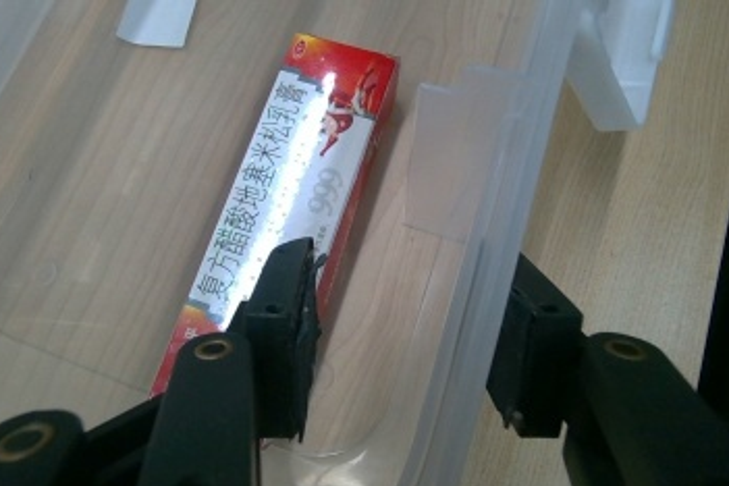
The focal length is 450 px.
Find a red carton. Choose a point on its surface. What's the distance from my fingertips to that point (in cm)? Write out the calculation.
Where the fingertips would meet: pixel (383, 275), depth ≈ 11.2 cm
Red carton: pixel (304, 171), depth ≈ 15.2 cm
Forward = object depth - fingertip depth = 15.2 - 11.2 = 4.0 cm
Right of the fingertips ≈ -2.3 cm
Down from the fingertips ≈ -3.3 cm
Distance = √(forward² + right² + down²) = √(4.0² + (-2.3)² + (-3.3)²) = 5.7 cm
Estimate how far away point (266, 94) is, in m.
0.191
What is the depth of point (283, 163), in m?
0.153
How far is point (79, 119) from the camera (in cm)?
19.6
